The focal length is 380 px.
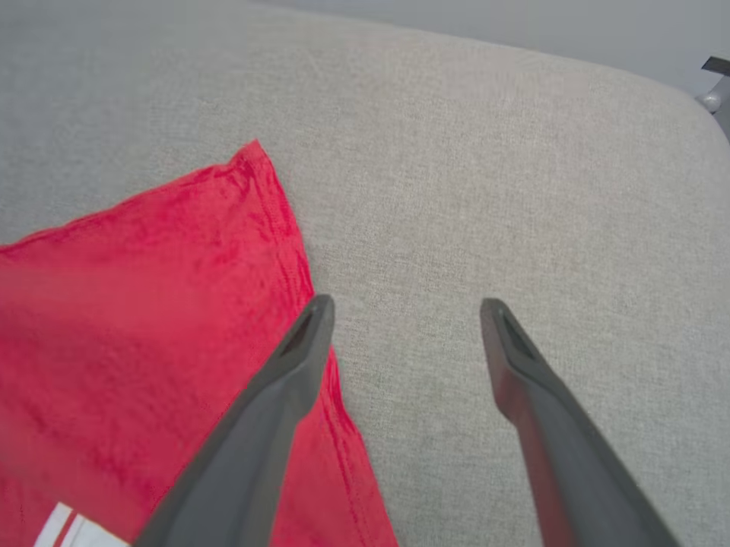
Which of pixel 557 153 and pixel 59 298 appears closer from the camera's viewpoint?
pixel 59 298

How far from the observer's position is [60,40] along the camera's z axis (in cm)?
33.7

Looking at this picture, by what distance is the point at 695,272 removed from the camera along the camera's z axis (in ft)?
0.841

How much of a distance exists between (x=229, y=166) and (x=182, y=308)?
0.346 ft

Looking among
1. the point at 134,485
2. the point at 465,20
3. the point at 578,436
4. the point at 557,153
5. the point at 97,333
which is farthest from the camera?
the point at 465,20

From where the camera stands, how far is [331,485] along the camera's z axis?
0.203 meters

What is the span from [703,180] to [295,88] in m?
0.357

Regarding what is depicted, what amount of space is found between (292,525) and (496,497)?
0.112 meters

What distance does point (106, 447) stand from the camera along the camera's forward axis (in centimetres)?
20.8

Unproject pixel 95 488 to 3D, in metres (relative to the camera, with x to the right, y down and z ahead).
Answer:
(-0.142, 0.114, 0.202)

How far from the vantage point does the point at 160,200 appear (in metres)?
0.262

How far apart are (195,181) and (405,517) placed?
251 millimetres

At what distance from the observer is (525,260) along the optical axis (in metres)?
0.251

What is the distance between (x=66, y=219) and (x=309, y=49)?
238 millimetres

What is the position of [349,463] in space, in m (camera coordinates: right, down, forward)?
(-0.008, 0.105, 0.206)

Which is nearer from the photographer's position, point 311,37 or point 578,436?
point 578,436

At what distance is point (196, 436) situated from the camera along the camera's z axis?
20.8 centimetres

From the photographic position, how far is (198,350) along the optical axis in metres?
0.226

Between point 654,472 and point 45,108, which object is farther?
point 45,108

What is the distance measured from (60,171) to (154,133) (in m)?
0.069

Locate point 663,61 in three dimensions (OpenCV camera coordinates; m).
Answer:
(0.419, -0.299, 0.479)

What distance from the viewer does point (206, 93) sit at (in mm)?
306

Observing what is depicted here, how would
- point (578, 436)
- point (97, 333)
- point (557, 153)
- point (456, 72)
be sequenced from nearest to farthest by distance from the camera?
point (578, 436), point (97, 333), point (557, 153), point (456, 72)
